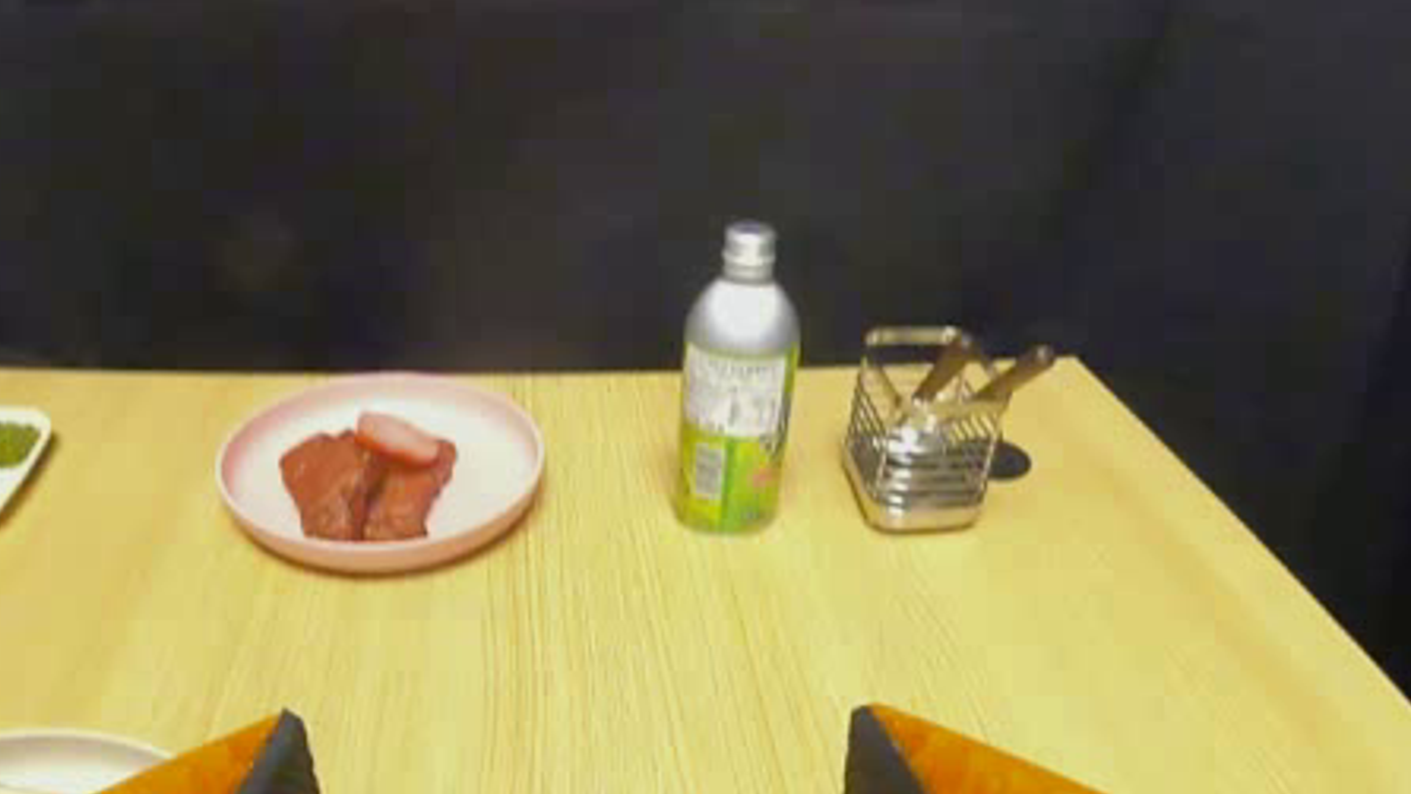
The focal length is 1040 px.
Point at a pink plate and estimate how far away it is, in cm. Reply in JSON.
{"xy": [438, 403], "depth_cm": 71.0}
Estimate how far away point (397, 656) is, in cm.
48.5
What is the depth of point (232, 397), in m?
0.749
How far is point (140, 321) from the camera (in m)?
0.884
